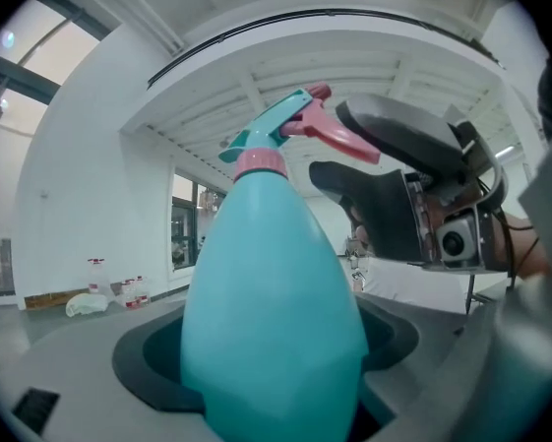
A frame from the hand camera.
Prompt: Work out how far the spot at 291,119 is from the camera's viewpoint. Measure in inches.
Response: 6.4in.

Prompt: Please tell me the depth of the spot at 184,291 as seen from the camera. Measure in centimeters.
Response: 236.5cm.

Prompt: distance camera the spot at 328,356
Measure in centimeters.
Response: 4.2cm.

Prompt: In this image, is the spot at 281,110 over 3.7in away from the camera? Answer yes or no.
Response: Yes.

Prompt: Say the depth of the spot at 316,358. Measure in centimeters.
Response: 4.1cm.

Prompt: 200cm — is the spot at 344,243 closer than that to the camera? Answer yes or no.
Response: No.

